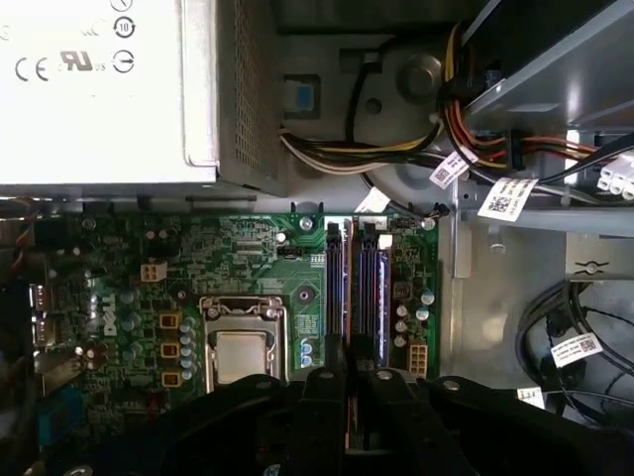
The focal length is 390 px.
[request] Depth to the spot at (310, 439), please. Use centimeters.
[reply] 8.0 cm
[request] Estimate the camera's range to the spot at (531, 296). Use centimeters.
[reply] 25.1 cm
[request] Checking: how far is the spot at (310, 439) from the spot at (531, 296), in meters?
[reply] 0.221 m
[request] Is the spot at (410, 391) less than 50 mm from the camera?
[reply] no
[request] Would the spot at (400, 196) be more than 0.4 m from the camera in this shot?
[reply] no
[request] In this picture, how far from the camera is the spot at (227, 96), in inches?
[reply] 3.8 in
